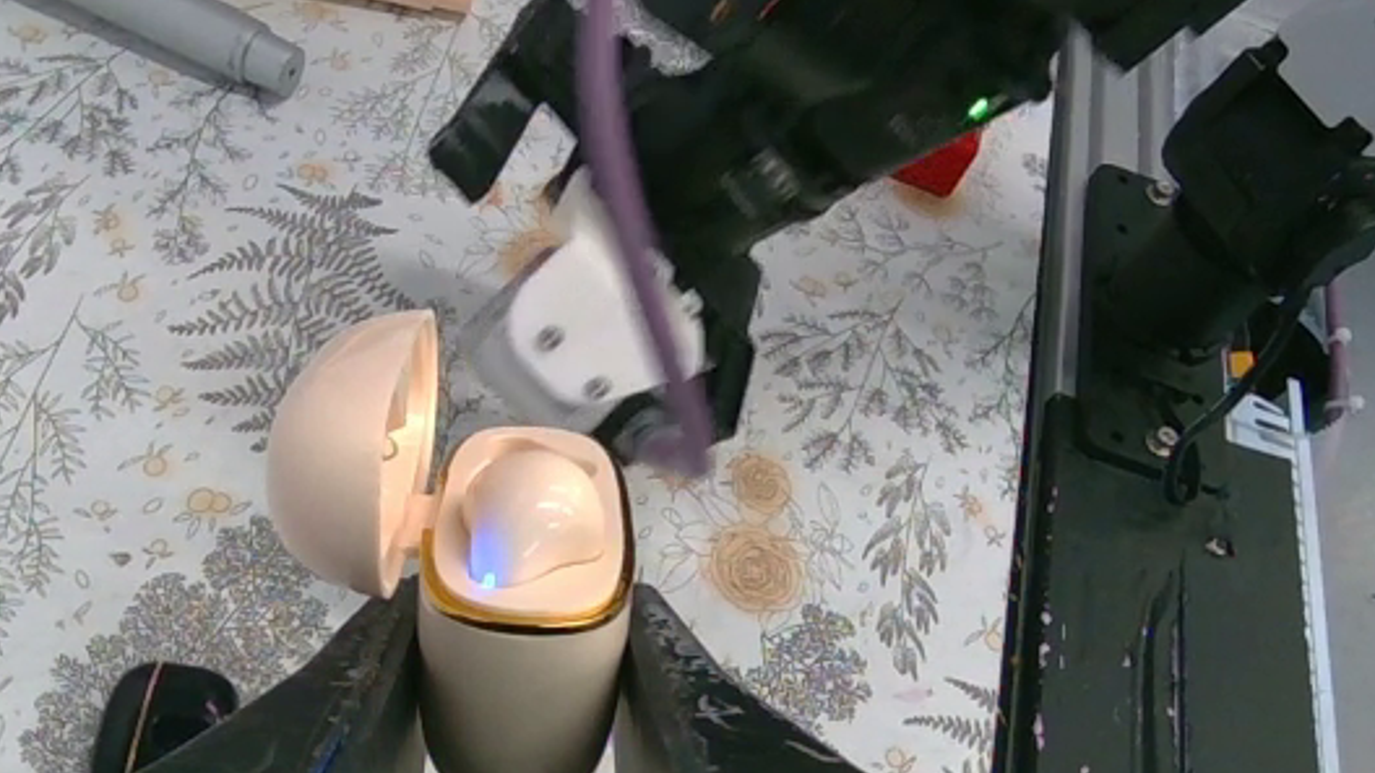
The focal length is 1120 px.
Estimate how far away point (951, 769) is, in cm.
43.0
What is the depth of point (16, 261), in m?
0.48
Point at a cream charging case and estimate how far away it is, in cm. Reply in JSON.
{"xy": [524, 638], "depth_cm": 10.9}
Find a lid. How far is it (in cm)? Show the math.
Position in the image: (355, 415)
Edges: (268, 445), (432, 454)
Apparent span = sqrt((432 - 268)^2 + (454 - 445)^2) = 164 px
Real span ≈ 1.8 cm
Distance from the camera = focal length * real span / apparent span = 1120 * 1.8 / 164 = 12.3 cm
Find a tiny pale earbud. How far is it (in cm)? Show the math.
Position in the image: (532, 508)
Edges: (468, 526), (598, 500)
Apparent span = sqrt((598 - 468)^2 + (526 - 500)^2) = 133 px
Real span ≈ 1.4 cm
Distance from the camera = focal length * real span / apparent span = 1120 * 1.4 / 133 = 11.8 cm
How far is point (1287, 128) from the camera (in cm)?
44.5
